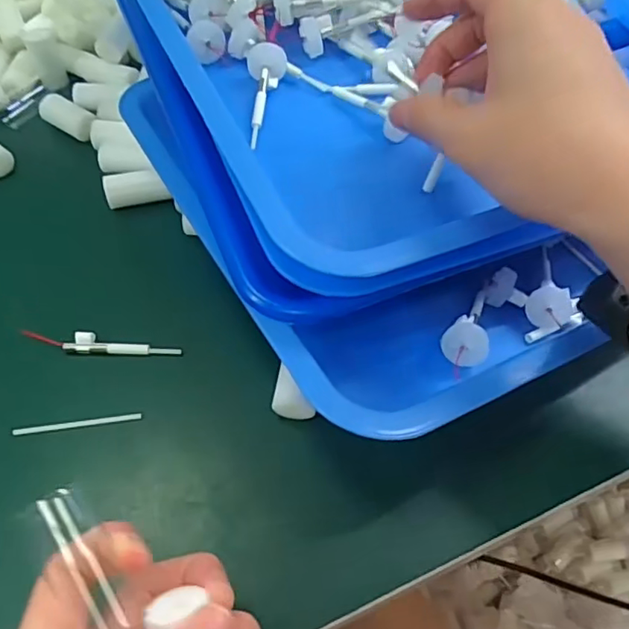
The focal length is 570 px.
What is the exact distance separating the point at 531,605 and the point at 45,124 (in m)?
0.603

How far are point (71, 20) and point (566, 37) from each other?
0.384 meters

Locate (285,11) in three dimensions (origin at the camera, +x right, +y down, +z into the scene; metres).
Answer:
(-0.016, -0.169, 0.320)

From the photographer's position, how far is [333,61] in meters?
0.329

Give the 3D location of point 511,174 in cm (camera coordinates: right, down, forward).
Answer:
(7.0, -5.0, 20.4)

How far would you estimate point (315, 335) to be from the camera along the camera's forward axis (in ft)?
0.919

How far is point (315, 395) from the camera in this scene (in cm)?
22.6

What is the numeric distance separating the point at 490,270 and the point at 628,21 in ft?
0.765

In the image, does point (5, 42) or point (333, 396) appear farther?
point (5, 42)

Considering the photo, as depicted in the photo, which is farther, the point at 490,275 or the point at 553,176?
the point at 490,275

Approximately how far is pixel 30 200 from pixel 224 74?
15.5 centimetres

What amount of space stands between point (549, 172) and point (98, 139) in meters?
0.302

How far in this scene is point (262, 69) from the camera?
306 mm

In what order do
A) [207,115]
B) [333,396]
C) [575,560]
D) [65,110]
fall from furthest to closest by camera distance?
1. [575,560]
2. [65,110]
3. [207,115]
4. [333,396]

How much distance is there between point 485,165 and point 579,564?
506mm

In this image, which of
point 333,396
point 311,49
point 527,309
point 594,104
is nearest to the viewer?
point 594,104

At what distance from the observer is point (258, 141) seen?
287mm

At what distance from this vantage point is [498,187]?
8.26 inches

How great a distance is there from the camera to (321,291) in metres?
0.247

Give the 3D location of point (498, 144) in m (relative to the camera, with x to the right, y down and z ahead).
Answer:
(0.065, -0.060, 0.204)

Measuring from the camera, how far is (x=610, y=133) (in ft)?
0.605

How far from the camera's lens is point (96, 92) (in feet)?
1.362

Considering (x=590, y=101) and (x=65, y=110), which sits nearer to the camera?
(x=590, y=101)
